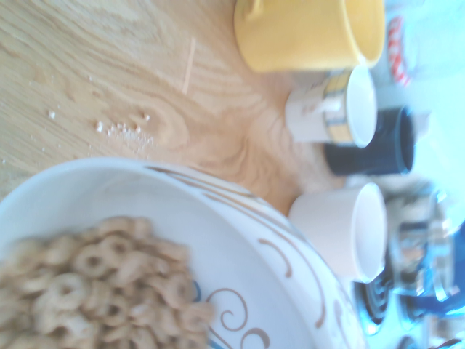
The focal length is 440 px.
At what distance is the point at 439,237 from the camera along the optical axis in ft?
2.39

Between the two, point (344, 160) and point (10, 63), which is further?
point (344, 160)

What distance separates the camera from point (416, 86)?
1.854ft

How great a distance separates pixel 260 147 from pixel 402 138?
0.23 m

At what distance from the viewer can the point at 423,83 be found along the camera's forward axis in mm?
558

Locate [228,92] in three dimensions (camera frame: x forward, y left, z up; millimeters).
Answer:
(402, 5, 71)

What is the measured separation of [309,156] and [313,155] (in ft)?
0.05

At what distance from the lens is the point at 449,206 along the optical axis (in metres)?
0.78

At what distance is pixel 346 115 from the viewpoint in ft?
1.43

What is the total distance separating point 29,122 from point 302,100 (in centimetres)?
29.6

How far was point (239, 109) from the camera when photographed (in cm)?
41.5

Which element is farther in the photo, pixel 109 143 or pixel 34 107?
pixel 109 143

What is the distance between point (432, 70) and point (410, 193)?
0.27m

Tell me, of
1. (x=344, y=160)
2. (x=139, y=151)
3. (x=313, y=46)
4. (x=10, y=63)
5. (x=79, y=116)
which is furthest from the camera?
(x=344, y=160)

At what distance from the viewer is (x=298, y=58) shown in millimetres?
395

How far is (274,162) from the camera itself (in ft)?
1.53

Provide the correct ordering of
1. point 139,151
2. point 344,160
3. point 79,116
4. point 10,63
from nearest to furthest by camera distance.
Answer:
point 10,63 < point 79,116 < point 139,151 < point 344,160

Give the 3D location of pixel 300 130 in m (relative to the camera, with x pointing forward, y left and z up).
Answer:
(0.484, -0.074, 0.044)

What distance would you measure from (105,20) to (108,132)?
74mm

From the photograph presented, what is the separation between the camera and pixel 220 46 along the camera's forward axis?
1.299 ft

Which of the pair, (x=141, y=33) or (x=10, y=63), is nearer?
(x=10, y=63)

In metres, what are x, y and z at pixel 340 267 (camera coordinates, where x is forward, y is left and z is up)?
(0.441, -0.106, -0.097)

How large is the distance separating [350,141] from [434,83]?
0.577 ft
